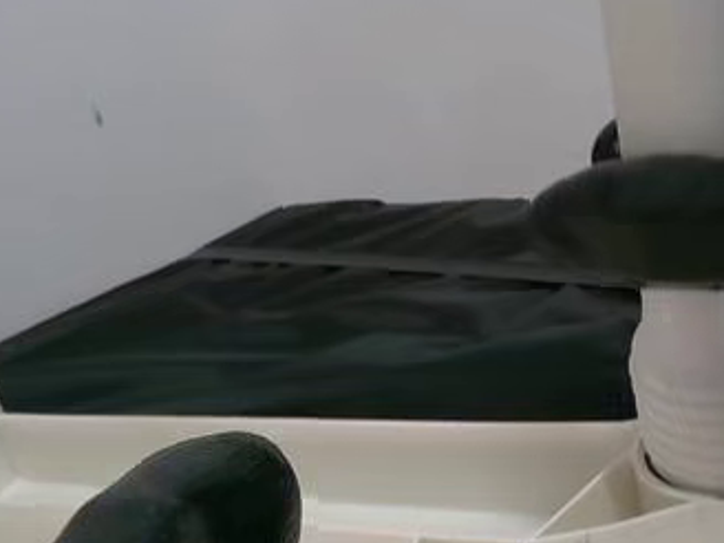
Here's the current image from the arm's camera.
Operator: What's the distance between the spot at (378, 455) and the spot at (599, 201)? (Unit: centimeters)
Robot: 12.2
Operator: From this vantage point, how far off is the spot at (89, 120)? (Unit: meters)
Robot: 0.600
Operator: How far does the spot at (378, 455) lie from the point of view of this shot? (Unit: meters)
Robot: 0.285
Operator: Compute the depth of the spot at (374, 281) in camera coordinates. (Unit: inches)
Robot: 19.4
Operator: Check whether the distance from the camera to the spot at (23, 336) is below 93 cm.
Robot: yes
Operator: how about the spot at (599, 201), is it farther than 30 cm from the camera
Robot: no
